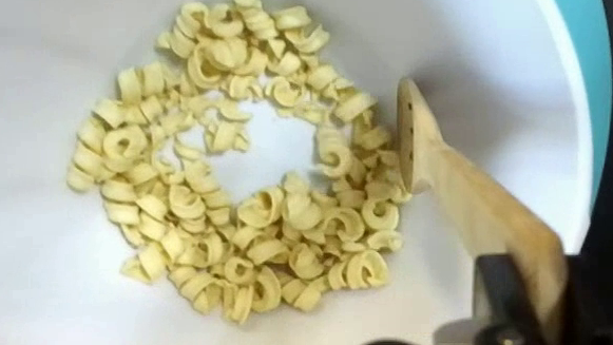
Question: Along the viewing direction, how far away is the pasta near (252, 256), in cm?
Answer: Close to 43.5 cm.

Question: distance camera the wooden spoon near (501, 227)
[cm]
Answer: Its depth is about 17.4 cm.

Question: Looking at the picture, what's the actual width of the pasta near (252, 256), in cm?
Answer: 15.6 cm or so.

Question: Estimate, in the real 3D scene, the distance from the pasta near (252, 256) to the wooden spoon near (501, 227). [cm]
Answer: Around 28.2 cm.

